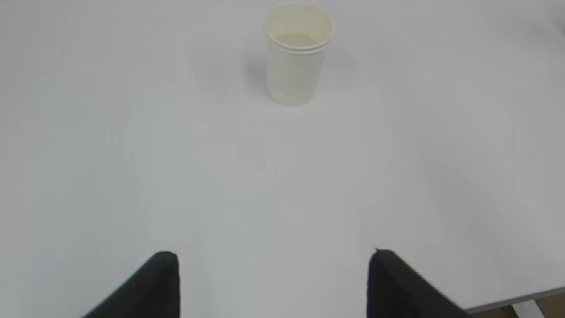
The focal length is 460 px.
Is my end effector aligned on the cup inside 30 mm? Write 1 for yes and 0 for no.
0
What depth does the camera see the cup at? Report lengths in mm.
479
